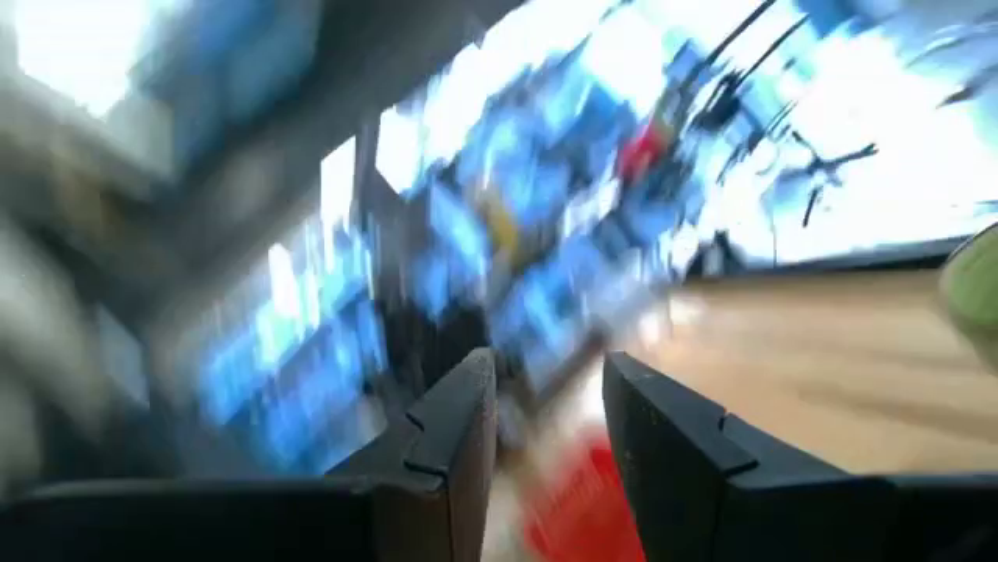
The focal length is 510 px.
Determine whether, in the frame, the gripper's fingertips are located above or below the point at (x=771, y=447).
above

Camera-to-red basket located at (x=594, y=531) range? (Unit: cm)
45.3 cm

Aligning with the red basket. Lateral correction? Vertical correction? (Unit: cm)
right 6.8 cm, down 31.2 cm

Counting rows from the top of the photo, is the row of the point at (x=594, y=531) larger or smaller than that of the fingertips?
larger

